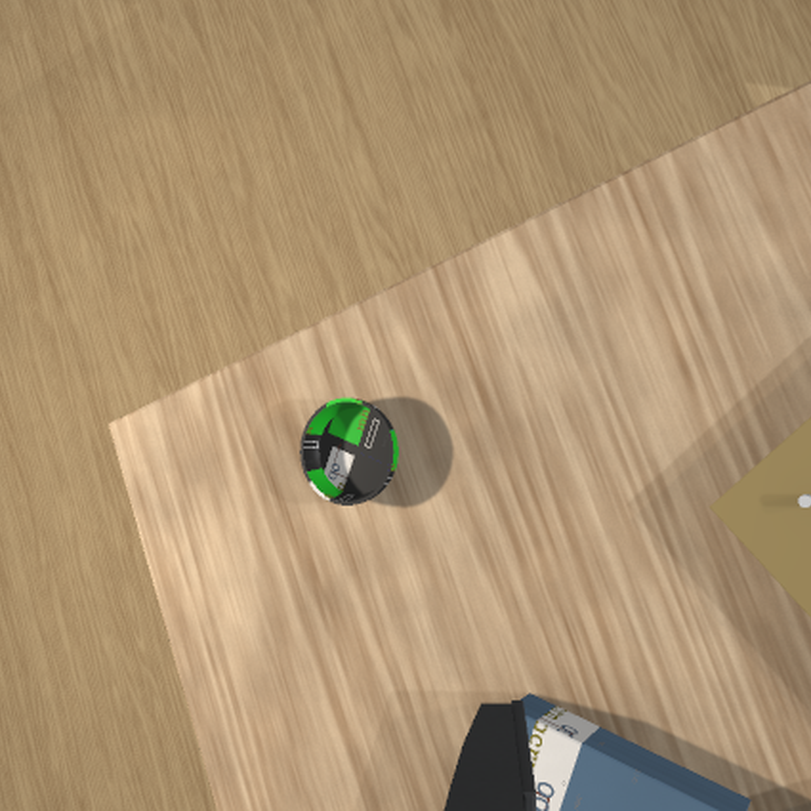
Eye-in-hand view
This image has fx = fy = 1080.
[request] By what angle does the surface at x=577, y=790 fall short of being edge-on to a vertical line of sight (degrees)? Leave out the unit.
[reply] 90
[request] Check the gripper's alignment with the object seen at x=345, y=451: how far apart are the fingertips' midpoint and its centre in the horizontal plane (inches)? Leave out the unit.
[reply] 9.3
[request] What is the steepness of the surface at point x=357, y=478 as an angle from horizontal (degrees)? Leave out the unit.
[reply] 0
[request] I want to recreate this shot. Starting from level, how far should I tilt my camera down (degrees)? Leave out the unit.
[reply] 64
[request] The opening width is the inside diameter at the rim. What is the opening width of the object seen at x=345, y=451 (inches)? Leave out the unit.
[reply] 1.9
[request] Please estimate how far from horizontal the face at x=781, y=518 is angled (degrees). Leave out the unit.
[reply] 0
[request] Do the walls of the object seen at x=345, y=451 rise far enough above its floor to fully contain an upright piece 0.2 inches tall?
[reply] yes
